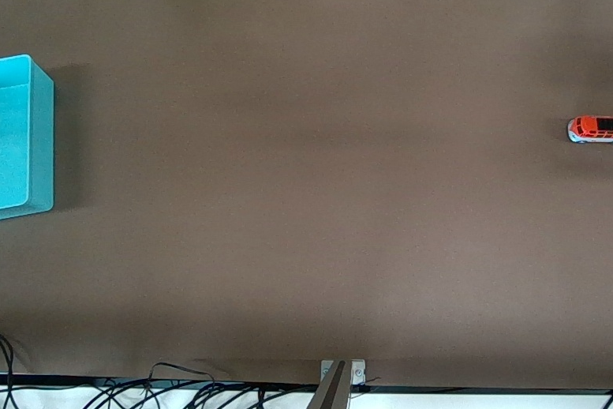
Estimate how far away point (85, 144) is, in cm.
110.1
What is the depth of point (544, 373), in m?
0.959
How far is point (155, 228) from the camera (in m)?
1.044
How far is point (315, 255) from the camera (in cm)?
103.2
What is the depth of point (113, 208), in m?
1.059
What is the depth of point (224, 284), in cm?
101.1
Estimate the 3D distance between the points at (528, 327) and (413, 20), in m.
0.699
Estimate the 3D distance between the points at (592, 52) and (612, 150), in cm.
23.3
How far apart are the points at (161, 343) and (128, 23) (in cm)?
71.3
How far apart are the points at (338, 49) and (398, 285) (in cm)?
53.2
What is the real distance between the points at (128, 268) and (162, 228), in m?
0.097
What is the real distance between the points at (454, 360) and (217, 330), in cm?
45.4
